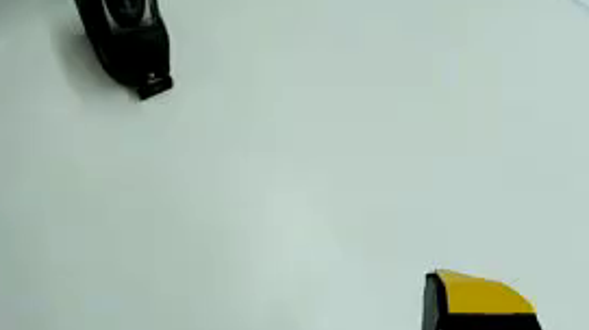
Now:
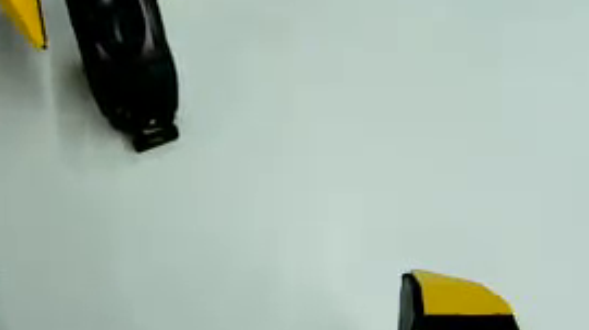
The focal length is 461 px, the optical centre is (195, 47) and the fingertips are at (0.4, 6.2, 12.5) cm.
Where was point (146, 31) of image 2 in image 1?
[145, 4]
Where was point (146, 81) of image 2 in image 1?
[141, 45]
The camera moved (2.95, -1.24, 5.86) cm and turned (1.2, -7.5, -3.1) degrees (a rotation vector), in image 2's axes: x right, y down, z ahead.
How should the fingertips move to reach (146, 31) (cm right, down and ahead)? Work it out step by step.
Match in image 1: (145, 4)
Lens distortion: small
With the camera's turn undone = (145, 4) rotated by (-1.2, 7.5, 3.1) degrees = (208, 13)
Disparity in x = 208 - 146 = 62 px
Pixels from centre = 208 - 195 = 13 px
Depth = (focal length × move right - pixels from centre × move ahead) / disparity = (461 × 2.95 - 13 × 5.86) / 62 = (1359.95 - 76.18) / 62 = 1283.77 / 62 = 20.7 cm
Right of the camera = (x - centre x) × depth / focal length = (146 - 195) × 20.7 / 461 = -2.2 cm
Down from the camera = (y - centre y) × depth / focal length = (31 - 47) × 20.7 / 461 = -0.7 cm
Offset = (right, down, depth) - fingertips = (-2.2, -0.7, 20.7) - (0.4, 6.2, 12.5) = (-2.6, -6.9, 8.2) cm
Between the fingers? no
